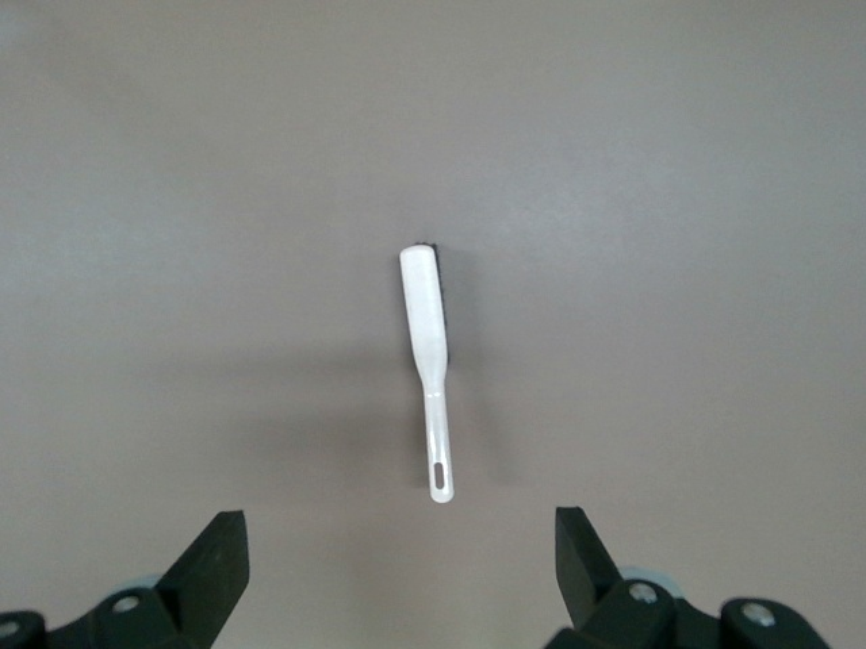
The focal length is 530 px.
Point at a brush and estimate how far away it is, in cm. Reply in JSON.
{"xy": [426, 338], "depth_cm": 57.9}
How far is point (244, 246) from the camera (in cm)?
62.6
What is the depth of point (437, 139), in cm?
59.4
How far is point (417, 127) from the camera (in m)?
0.594
